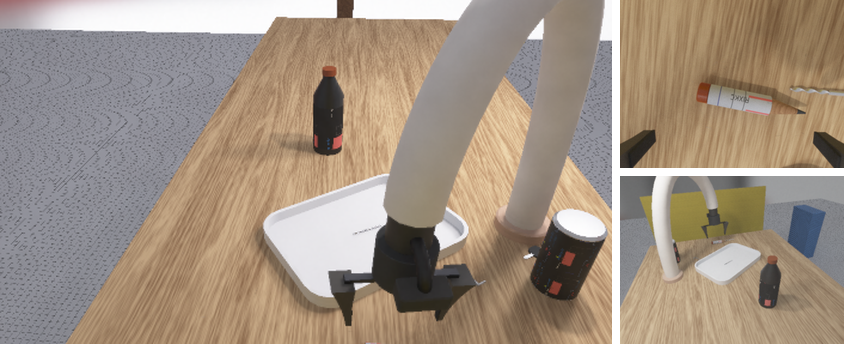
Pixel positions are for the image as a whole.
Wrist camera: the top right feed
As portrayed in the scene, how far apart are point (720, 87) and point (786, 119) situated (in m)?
0.077

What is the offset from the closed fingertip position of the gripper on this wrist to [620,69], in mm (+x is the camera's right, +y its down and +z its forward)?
(-108, -49, 47)

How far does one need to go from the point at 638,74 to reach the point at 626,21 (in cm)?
4.9

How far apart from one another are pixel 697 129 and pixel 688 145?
0.068 ft

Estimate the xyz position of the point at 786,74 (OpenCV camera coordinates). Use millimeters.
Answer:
(53, -9, 160)

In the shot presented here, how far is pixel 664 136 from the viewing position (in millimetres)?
174

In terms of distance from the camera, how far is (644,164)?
18.0 cm

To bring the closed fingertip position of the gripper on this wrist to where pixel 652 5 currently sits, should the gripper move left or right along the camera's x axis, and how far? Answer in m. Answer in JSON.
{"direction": "left", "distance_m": 0.072}

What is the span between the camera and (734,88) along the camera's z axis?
6.42 inches

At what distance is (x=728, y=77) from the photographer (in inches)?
6.33

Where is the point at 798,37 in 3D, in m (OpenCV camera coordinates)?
(0.061, -0.043, 0.153)

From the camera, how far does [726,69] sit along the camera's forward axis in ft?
0.523

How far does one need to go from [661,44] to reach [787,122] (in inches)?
5.72

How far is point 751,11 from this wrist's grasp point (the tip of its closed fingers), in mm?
108

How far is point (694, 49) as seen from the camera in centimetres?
15.6

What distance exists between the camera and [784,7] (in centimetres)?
14.8

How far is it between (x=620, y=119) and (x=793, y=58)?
18.2 cm

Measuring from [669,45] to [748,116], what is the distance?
0.102m

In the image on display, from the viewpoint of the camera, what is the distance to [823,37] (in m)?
0.153

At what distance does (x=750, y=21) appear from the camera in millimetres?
151

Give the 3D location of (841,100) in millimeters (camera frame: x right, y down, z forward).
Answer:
(109, 17, 165)
